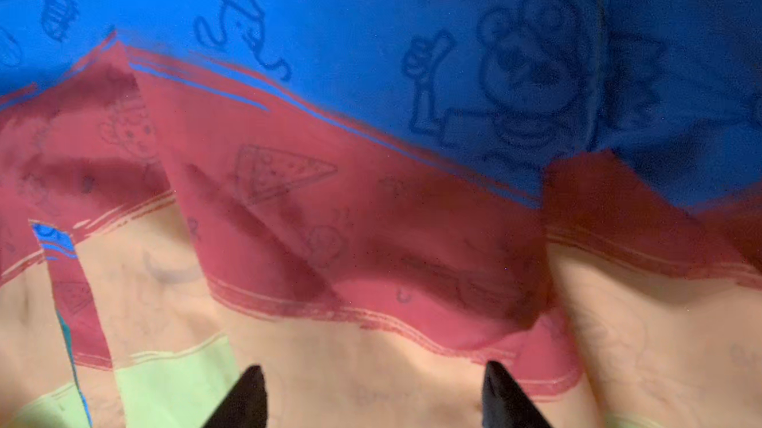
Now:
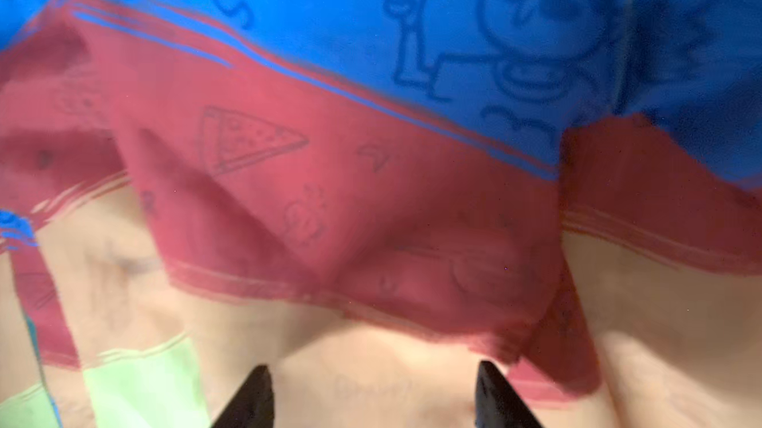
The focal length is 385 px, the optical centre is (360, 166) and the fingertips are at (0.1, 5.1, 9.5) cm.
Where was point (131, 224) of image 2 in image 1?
[169, 241]
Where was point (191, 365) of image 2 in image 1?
[224, 365]
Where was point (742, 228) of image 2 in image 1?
[691, 242]
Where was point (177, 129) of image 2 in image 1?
[218, 164]
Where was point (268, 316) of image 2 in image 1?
[295, 332]
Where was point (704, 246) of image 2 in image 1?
[664, 256]
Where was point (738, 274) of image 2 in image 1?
[692, 278]
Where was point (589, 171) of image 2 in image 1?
[569, 195]
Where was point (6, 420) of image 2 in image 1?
[38, 416]
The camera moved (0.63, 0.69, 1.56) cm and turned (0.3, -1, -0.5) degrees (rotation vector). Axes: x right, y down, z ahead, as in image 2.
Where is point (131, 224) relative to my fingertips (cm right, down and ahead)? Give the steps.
Same point in image 1: (169, 241)
Lens distortion: small
With the camera's turn undone = (169, 241) rotated by (-0.3, 1, 0.5) degrees = (176, 241)
Disparity in x = 176 - 131 = 45 px
Pixels from centre = 176 - 360 = -184 px
Depth = (focal length * move right - pixels from centre * move ahead) / disparity = (385 * 0.63 - (-184) * 1.56) / 45 = (242.55 - (-287.04)) / 45 = 529.59 / 45 = 11.8 cm
Right of the camera = (x - centre x) * depth / focal length = (131 - 360) * 11.8 / 385 = -7.0 cm
Down from the camera = (y - centre y) * depth / focal length = (224 - 166) * 11.8 / 385 = 1.8 cm
Offset = (right, down, depth) - fingertips = (-7.0, 1.8, 11.8) - (0.1, 5.1, 9.5) = (-7.1, -3.3, 2.3) cm
Is that point where the fingertips would close? no
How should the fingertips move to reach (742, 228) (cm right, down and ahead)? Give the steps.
Same point in image 1: (691, 242)
Lens distortion: small
With the camera's turn undone = (691, 242) rotated by (-0.3, 1, 0.5) degrees = (703, 248)
Disparity in x = 703 - 742 = -39 px
Pixels from centre = 703 - 360 = 343 px
Depth = (focal length * move right - pixels from centre * move ahead) / disparity = (385 * 0.63 - 343 * 1.56) / (-39) = (242.55 - 535.08) / (-39) = -292.53 / (-39) = 7.5 cm
Right of the camera = (x - centre x) * depth / focal length = (742 - 360) * 7.5 / 385 = 7.4 cm
Down from the camera = (y - centre y) * depth / focal length = (228 - 166) * 7.5 / 385 = 1.2 cm
Offset = (right, down, depth) - fingertips = (7.4, 1.2, 7.5) - (0.1, 5.1, 9.5) = (7.3, -3.9, -2.0) cm
Is that point where the fingertips would close? no
